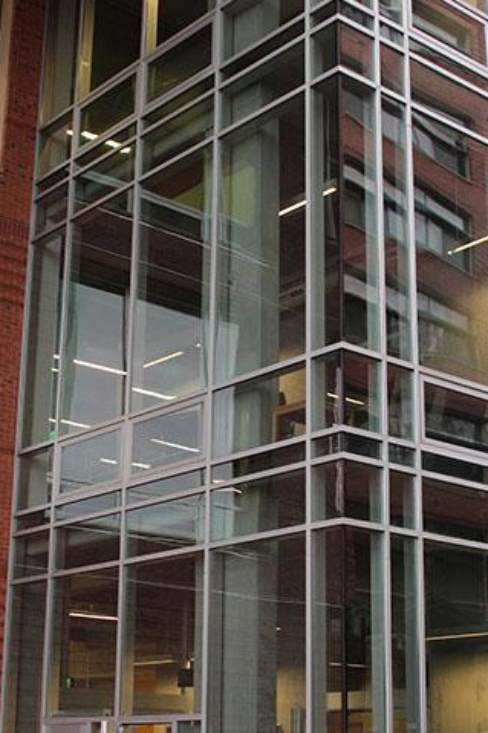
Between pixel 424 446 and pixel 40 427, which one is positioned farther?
pixel 40 427

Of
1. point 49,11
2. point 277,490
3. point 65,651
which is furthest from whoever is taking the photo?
point 49,11

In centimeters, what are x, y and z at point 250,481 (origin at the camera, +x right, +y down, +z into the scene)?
(6, 114, 1221)

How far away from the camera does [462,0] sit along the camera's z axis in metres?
14.5

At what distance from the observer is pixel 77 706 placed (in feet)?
45.3

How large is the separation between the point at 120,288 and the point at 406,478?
5012mm

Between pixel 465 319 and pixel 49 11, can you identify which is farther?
pixel 49 11

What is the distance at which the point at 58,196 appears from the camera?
16.9 meters

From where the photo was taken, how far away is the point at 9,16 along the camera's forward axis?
17799 mm

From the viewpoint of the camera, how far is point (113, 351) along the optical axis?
48.9 feet

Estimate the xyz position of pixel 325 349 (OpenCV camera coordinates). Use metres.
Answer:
(0.77, -0.16, 11.77)

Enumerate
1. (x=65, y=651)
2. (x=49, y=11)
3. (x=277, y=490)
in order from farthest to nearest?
1. (x=49, y=11)
2. (x=65, y=651)
3. (x=277, y=490)

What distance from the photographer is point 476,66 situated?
1428 cm

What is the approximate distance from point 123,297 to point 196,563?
3915mm

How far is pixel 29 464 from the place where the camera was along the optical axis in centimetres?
1590

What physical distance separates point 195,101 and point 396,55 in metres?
2.59

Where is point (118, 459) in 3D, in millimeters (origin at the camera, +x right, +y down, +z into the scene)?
(-1454, 1082, 14218)

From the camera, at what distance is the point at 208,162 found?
46.6 ft

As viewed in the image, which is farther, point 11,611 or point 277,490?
point 11,611

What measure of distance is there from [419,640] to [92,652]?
4242 mm

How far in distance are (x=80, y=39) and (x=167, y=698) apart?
9475mm

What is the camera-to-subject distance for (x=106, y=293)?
15433mm

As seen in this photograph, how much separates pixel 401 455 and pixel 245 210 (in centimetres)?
339
